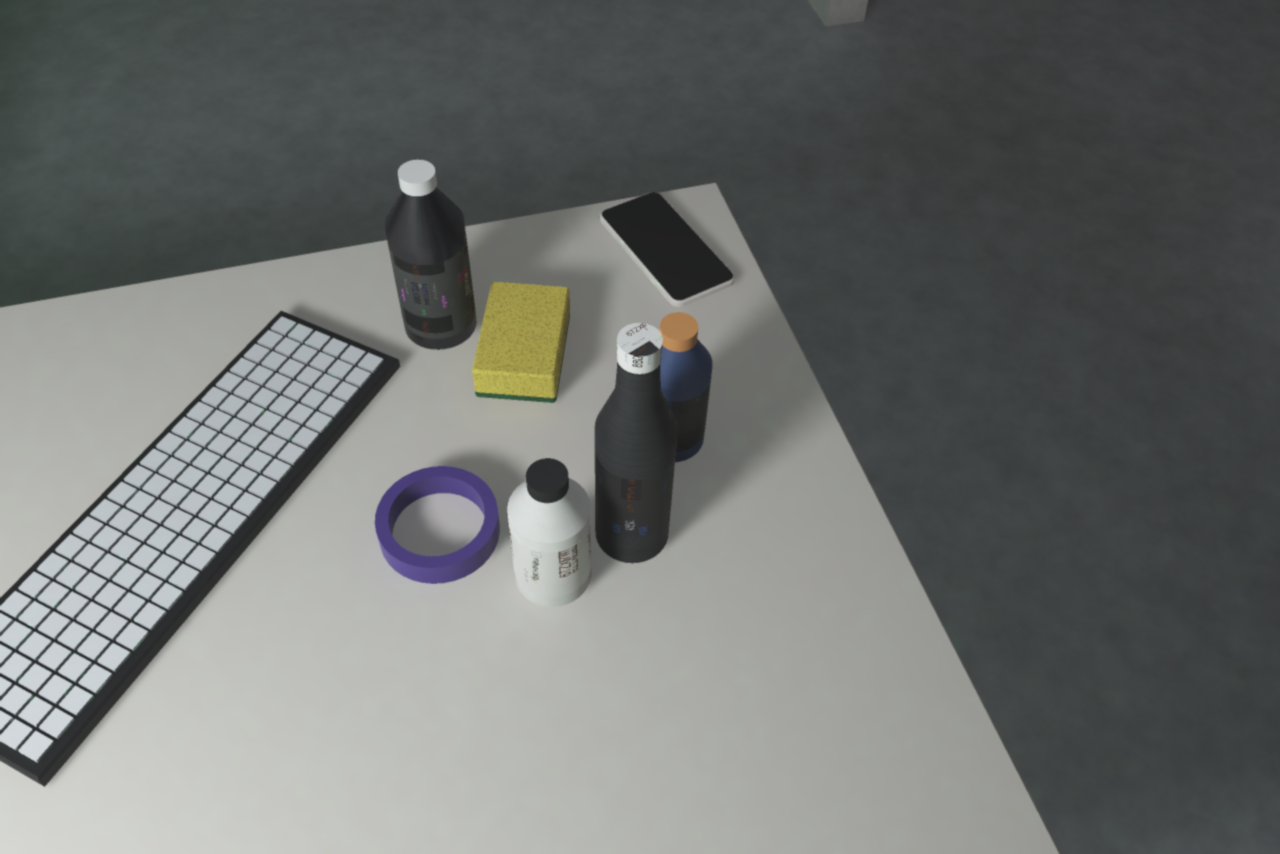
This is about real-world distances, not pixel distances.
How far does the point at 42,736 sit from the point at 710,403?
57.7 cm

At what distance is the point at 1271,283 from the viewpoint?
214.6 centimetres

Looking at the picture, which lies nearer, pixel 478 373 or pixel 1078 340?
pixel 478 373

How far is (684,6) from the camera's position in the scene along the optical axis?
2.674 meters

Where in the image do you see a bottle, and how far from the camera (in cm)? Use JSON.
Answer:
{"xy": [635, 452], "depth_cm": 79.3}

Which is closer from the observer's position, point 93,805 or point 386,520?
point 93,805

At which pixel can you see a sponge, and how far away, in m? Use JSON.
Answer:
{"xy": [522, 342], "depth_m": 1.000}

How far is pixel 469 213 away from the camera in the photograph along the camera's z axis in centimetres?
220.5

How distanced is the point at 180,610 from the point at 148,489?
0.392 ft

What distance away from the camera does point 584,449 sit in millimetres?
974

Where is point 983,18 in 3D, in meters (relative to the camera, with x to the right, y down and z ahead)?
(0.812, -0.966, 2.678)

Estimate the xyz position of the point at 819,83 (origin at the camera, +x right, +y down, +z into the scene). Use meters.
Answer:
(0.396, -0.758, 2.500)

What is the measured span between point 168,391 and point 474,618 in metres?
0.364

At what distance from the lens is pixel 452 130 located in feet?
7.750

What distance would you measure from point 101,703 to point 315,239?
1.470 meters

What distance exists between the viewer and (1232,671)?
1642mm

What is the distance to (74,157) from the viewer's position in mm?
2275

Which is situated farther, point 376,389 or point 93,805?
point 376,389

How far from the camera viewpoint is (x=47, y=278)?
6.773ft
